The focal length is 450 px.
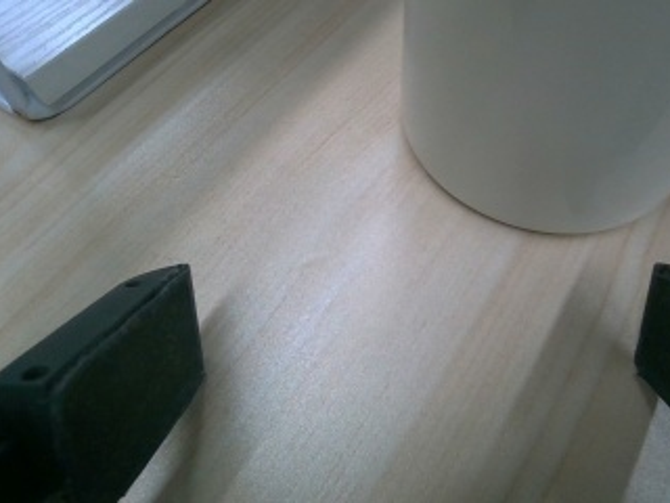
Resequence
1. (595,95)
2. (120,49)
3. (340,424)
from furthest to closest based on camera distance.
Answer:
(120,49)
(340,424)
(595,95)

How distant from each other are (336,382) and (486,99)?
0.205ft

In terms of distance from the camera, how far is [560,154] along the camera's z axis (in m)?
0.082

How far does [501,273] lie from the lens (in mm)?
102

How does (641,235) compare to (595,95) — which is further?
(641,235)

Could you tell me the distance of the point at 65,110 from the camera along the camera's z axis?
13.1 centimetres

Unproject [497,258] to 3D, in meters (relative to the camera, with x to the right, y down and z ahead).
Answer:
(0.038, 0.002, 0.103)

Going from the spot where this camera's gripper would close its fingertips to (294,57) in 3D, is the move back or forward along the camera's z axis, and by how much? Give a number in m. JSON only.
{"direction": "forward", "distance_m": 0.027}

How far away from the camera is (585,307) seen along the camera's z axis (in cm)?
9.7

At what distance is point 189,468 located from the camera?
87 millimetres

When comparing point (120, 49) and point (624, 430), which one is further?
point (120, 49)

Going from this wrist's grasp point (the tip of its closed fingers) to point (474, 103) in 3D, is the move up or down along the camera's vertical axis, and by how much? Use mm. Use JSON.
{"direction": "up", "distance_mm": 35}

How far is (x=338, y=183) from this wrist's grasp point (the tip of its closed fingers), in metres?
0.030

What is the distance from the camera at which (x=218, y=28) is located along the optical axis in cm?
14.6

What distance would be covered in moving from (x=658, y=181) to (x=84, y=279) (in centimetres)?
12.6

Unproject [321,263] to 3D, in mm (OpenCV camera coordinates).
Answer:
(-3, 3, 106)

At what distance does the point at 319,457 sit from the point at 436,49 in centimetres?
8.1

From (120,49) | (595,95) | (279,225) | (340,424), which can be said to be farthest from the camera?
(120,49)

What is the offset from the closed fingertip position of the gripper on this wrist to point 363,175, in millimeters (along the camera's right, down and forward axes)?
(-12, -26, 5)

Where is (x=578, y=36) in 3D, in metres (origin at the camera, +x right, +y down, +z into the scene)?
(0.035, -0.031, 0.062)

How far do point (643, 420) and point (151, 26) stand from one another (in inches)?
6.34

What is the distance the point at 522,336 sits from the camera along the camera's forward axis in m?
0.095

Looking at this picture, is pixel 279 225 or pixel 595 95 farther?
pixel 279 225

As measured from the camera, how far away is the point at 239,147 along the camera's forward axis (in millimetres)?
123

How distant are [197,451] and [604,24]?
9.8cm

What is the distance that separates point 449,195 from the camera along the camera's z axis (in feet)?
0.368
